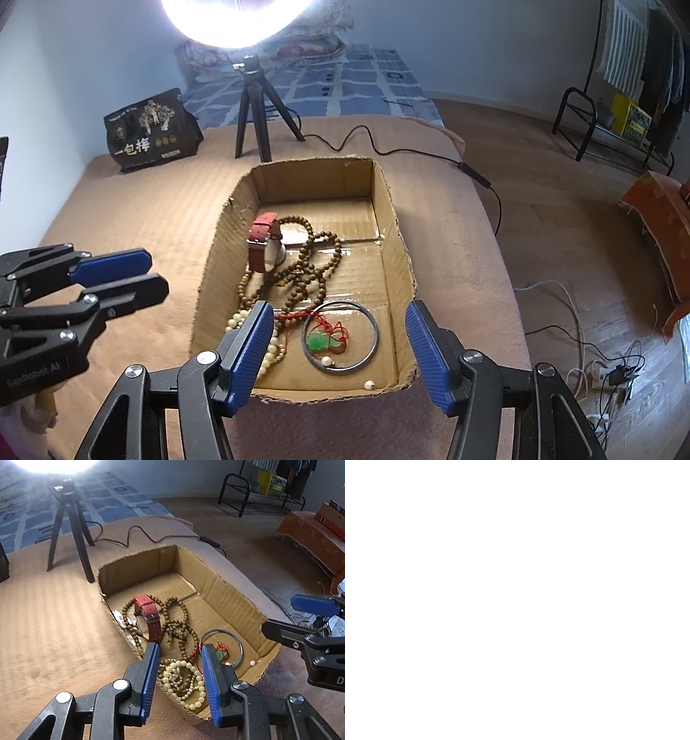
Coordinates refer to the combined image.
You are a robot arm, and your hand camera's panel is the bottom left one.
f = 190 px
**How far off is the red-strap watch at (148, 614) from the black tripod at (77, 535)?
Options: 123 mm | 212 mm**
212 mm

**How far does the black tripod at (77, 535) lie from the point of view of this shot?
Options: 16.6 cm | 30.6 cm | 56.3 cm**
30.6 cm

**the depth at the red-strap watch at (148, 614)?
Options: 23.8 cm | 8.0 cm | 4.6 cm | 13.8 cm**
23.8 cm

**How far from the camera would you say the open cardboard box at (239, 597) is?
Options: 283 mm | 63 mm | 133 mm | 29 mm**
283 mm

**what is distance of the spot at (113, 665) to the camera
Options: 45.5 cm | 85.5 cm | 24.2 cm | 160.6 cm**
24.2 cm

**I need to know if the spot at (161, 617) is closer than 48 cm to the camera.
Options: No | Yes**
Yes

